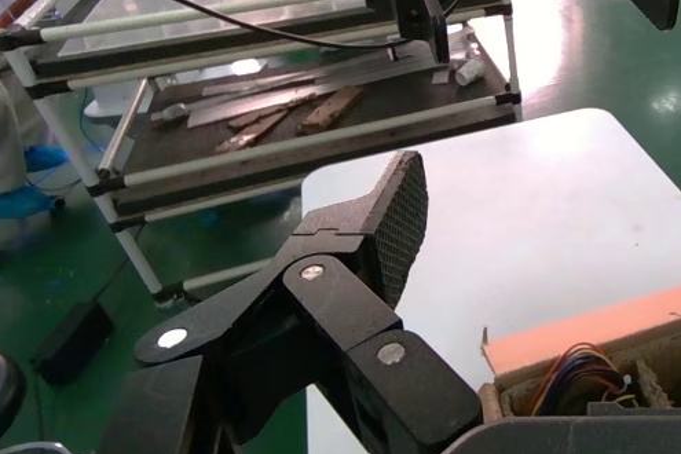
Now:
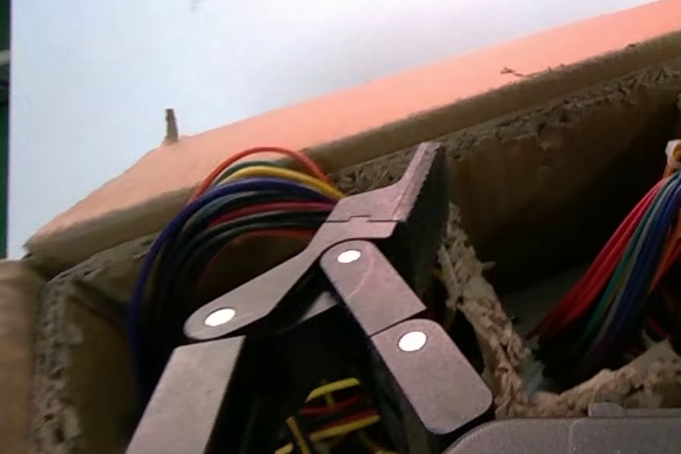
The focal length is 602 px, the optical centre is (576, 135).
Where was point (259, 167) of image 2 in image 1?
[584, 350]
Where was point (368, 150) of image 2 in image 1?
[616, 347]
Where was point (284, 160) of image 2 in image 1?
[590, 348]
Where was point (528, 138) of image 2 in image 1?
out of view
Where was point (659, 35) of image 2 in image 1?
out of view
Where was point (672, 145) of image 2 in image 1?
out of view
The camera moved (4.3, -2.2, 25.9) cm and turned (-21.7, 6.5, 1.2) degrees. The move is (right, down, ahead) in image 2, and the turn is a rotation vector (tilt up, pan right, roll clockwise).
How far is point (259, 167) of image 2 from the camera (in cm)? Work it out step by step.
Match in image 1: (584, 350)
Lens distortion: small
Without the rotation = (584, 350) rotated by (21.7, -6.5, -1.2) degrees = (518, 114)
Parallax in x = 518 - 259 = 259 px
Pixels from centre = 518 - 576 = -58 px
Depth = (focal length * move right - pixels from centre * move ahead) / parallax = (602 * 4.3 - (-58) * 25.9) / 259 = (2588.6 - (-1502.2)) / 259 = 4090.8 / 259 = 15.8 cm
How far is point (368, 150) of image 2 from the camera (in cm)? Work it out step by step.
Match in image 1: (616, 347)
Lens distortion: small
Without the rotation = (616, 347) rotated by (21.7, -6.5, -1.2) degrees = (548, 110)
Parallax in x = 548 - 368 = 180 px
Pixels from centre = 548 - 576 = -28 px
Depth = (focal length * move right - pixels from centre * move ahead) / parallax = (602 * 4.3 - (-28) * 25.9) / 180 = (2588.6 - (-725.2)) / 180 = 3313.8 / 180 = 18.4 cm
